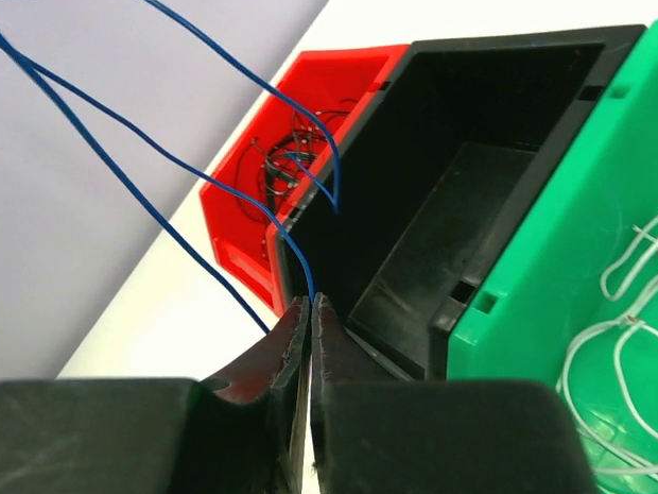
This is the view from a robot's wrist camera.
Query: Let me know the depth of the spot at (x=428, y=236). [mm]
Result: Somewhere near 260 millimetres.
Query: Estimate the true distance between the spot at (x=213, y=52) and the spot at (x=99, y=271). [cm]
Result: Somewhere around 30.8 centimetres.
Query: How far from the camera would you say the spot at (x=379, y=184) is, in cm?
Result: About 24.7 centimetres.
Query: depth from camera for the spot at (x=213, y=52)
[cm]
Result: That's 51.8 centimetres.
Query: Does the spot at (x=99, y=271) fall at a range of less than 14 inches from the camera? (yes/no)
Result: No.
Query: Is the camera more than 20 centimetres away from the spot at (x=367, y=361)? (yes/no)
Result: No.
